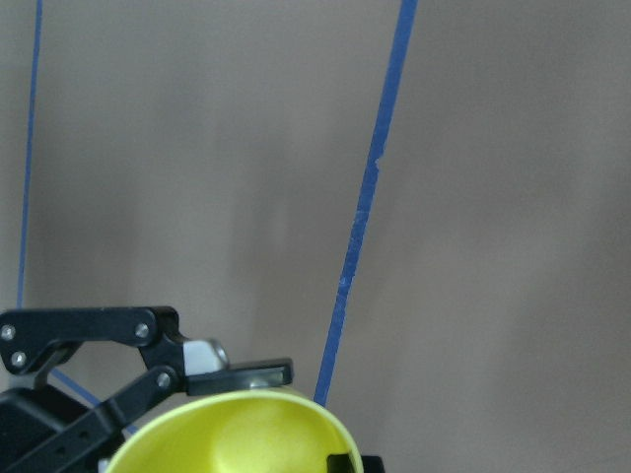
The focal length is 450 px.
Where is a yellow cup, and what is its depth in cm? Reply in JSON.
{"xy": [254, 431], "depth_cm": 19.2}
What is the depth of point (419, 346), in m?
0.28
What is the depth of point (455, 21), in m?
0.25
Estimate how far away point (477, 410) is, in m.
0.27
